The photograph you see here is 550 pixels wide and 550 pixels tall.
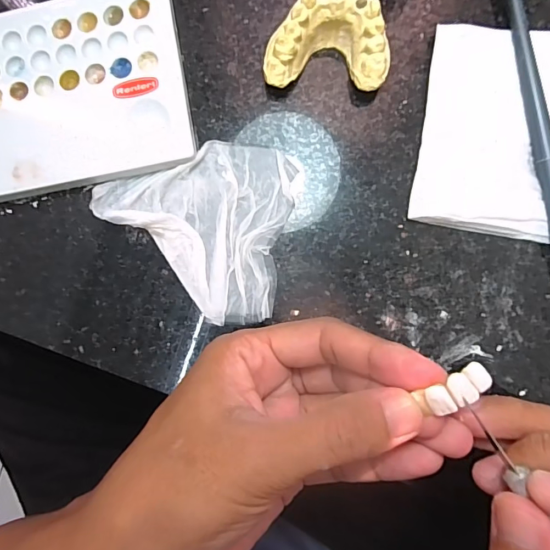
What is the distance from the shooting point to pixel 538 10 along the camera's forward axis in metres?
0.22

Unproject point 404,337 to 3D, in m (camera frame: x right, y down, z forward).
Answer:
(0.060, 0.029, 0.211)

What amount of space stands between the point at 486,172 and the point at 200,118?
0.14m

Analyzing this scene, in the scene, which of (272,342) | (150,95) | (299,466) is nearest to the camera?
(299,466)

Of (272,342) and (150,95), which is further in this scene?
(150,95)

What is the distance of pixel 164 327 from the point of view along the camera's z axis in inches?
8.32

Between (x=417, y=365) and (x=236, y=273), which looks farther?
(x=236, y=273)

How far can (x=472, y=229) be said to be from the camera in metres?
0.21

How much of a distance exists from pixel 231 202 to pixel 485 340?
0.14 metres

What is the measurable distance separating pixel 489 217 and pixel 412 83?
73 mm

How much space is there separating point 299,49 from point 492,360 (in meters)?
0.17

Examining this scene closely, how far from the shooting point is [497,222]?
0.21 meters

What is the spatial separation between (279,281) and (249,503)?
105 mm

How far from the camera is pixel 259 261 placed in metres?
0.21

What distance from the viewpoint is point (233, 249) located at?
21.2 centimetres

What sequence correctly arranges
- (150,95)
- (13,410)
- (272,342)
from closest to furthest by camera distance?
(272,342), (150,95), (13,410)

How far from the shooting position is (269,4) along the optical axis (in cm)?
21.7

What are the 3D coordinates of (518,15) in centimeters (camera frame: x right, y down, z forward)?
(10.7, -11.6, 20.8)

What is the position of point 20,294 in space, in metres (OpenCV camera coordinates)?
(-0.134, 0.010, 0.211)

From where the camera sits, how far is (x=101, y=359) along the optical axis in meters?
0.21

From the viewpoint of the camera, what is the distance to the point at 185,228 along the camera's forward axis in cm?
21.1

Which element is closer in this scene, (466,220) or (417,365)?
(417,365)

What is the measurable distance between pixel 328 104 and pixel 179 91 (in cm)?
7.3
